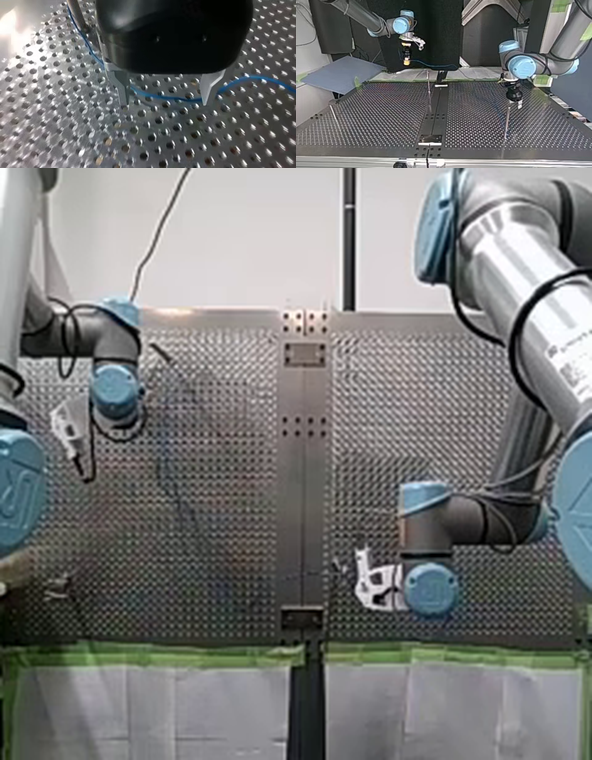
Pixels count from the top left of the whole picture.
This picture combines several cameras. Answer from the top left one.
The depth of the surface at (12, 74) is 0.250 meters.
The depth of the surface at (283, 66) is 0.251 meters.
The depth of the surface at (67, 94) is 0.238 meters.
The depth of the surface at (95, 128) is 0.221 meters.
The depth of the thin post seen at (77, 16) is 0.256 meters.
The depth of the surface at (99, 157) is 0.208 meters.
